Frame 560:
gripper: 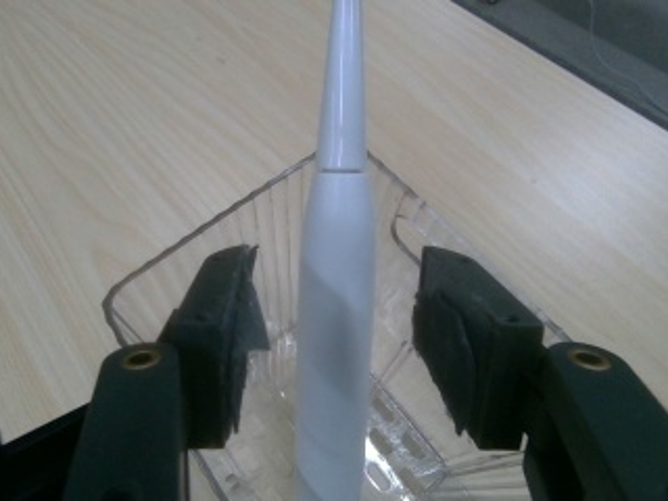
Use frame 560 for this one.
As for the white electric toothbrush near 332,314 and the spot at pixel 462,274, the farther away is the white electric toothbrush near 332,314.
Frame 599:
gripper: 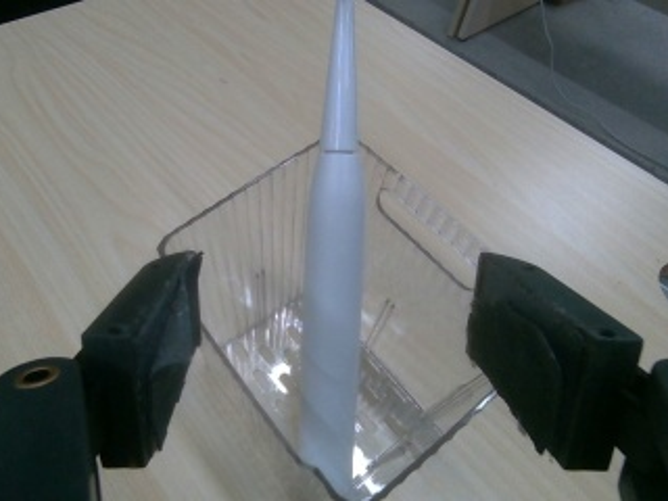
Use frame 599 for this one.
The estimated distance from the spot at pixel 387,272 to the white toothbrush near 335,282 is five centimetres.
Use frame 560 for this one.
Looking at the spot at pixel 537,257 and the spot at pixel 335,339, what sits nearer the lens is the spot at pixel 335,339.
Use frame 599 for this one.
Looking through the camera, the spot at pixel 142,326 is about seven centimetres away.
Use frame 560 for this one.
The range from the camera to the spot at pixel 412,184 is twenty-nine centimetres.
